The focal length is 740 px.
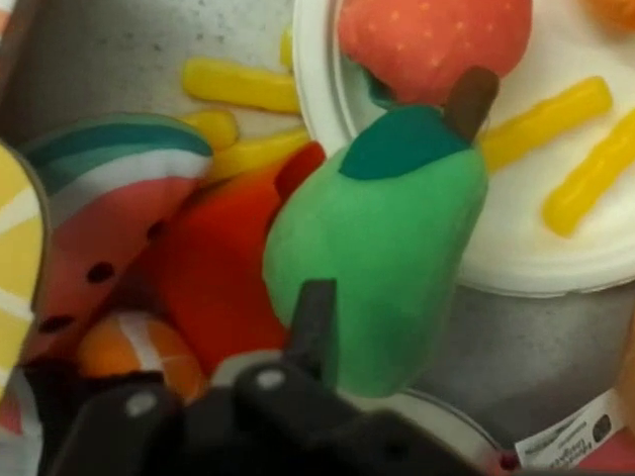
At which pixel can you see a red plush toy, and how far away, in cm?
(436,15), 19.4 cm

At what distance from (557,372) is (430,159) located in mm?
144

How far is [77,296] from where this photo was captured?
0.723 feet

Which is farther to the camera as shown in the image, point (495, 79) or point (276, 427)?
point (495, 79)

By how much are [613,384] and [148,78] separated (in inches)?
8.25

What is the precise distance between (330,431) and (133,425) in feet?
0.093

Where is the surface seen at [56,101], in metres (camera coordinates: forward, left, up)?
(0.257, 0.087, 0.046)

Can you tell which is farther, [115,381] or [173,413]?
[115,381]

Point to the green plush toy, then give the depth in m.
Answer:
(385, 223), 0.185 m

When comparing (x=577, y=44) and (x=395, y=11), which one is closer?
(x=395, y=11)

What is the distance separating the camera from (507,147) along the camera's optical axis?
9.76 inches

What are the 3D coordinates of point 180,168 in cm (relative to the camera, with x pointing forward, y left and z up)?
(21.1, 3.8, 2.0)

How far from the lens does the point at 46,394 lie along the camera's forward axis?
25.0 cm

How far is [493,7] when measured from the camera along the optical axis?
7.74 inches

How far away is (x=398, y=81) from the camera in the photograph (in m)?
0.203

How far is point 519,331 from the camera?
0.935ft

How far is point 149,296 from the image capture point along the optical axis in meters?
0.245

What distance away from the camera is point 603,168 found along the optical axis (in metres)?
0.247

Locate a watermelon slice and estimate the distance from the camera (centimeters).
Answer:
(112, 203), 20.6 centimeters

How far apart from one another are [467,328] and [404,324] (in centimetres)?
9.9

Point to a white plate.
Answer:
(547, 278)
